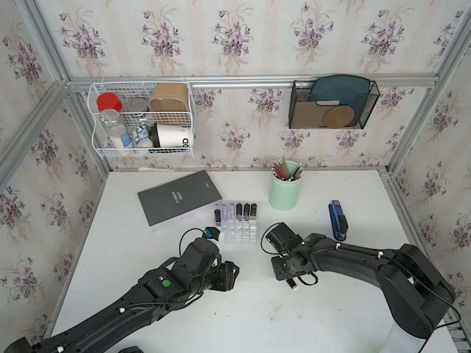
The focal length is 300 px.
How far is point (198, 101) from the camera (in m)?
1.06
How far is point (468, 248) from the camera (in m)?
0.90
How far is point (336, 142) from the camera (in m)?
1.19
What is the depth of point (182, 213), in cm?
103.6
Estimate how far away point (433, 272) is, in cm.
50.1
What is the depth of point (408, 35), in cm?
88.8
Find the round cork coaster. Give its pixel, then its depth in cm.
(335, 117), 99.4 cm
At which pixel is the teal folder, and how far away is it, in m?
(344, 90), 0.944 m
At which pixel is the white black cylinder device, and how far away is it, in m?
(162, 135), 0.941 m
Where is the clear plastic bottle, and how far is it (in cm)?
(114, 130), 92.9 cm
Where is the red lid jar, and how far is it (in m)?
(105, 100), 0.930 m
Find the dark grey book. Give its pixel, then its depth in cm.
(162, 202), 107.9 cm
